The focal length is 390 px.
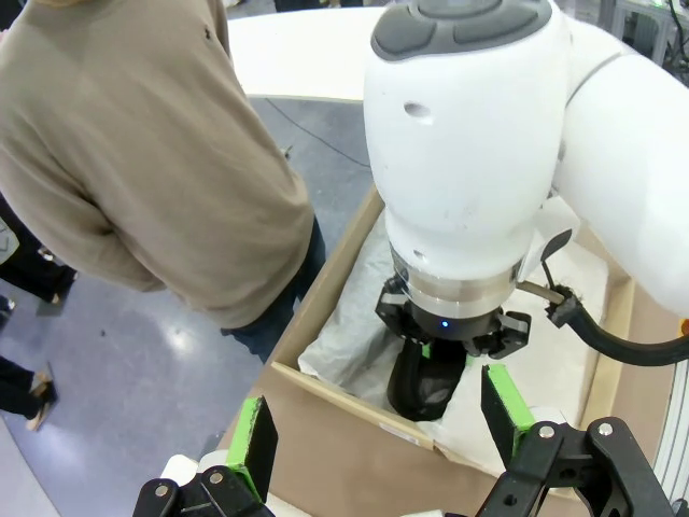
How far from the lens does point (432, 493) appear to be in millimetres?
440

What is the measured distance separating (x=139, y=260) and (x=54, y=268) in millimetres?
2416

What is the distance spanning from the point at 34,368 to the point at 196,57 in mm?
2644

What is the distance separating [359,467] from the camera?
0.480 metres

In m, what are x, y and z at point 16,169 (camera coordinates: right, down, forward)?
(-0.383, -0.111, 0.332)

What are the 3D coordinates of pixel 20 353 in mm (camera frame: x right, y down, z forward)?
(-2373, 653, 2111)

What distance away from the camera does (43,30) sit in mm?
282

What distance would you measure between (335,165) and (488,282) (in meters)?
1.912

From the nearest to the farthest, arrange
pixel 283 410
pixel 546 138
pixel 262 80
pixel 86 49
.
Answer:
1. pixel 546 138
2. pixel 86 49
3. pixel 283 410
4. pixel 262 80

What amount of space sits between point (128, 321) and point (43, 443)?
1.015 meters

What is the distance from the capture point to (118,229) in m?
0.496

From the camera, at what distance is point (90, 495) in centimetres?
146.4

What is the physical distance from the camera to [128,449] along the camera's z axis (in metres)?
1.566

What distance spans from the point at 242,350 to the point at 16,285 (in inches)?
72.40

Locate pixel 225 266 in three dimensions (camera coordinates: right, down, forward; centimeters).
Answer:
(-20.0, 0.3, 63.7)

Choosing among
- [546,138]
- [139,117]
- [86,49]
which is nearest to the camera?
[546,138]

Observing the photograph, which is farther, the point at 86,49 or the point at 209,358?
the point at 209,358

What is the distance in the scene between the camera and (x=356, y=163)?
2022 mm

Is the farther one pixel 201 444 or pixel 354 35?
pixel 201 444

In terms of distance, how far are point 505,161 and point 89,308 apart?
8.593ft

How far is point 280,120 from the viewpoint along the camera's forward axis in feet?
7.760

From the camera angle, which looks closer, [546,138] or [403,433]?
[546,138]

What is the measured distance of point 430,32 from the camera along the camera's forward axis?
0.123 meters
